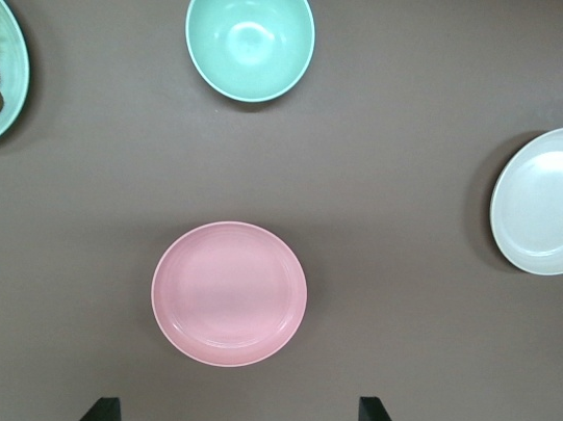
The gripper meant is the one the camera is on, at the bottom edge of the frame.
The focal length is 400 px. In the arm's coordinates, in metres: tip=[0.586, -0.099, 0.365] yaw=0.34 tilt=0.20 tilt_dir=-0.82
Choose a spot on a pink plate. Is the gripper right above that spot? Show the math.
Pink plate: at (229, 293)
Going straight down, the gripper lands at: (234, 227)
Offset right in the image ≈ -0.010 m
Offset up in the image ≈ -0.092 m
Image right, in the arm's axes = (cos(yaw), sin(yaw)) = (cos(0.34), sin(0.34)) = (0.943, 0.333)
Image up, in the arm's axes = (-sin(yaw), cos(yaw)) = (-0.333, 0.943)
Move = offset right × image right + offset up × image up = -0.010 × (0.943, 0.333) + (-0.092) × (-0.333, 0.943) = (0.021, -0.090) m
New position = tip + move = (0.586, -0.099) + (0.021, -0.090) = (0.607, -0.189) m
Length of the move = √(0.021² + (-0.090)²) = 0.092 m
Lined up (within 0.02 m)? 0.092 ≥ 0.02, so no
